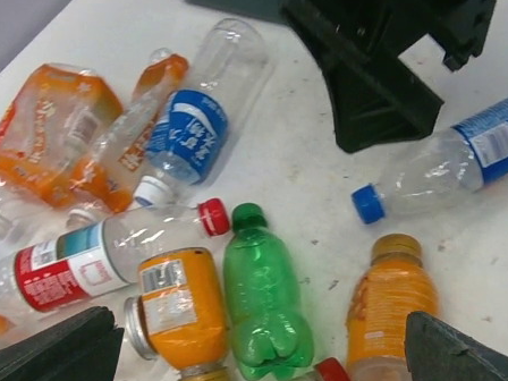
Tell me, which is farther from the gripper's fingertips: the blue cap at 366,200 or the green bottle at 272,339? The blue cap
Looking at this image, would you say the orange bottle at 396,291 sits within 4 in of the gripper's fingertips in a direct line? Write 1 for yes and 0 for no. 0
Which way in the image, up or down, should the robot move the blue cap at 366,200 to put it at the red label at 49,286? Down
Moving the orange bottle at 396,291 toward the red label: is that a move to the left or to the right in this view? Left
